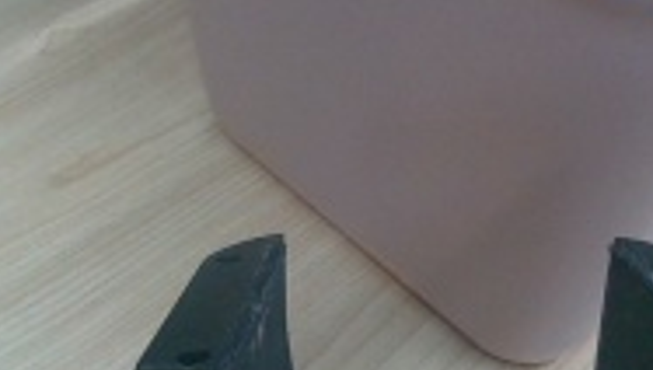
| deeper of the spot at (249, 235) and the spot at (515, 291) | the spot at (249, 235) |
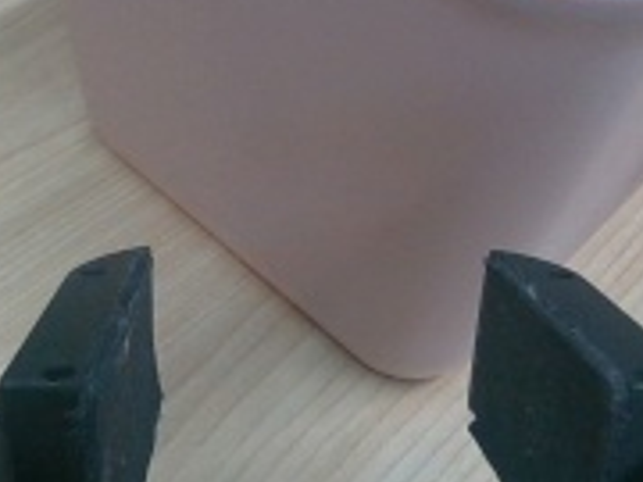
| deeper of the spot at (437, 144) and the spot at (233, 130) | the spot at (233, 130) |
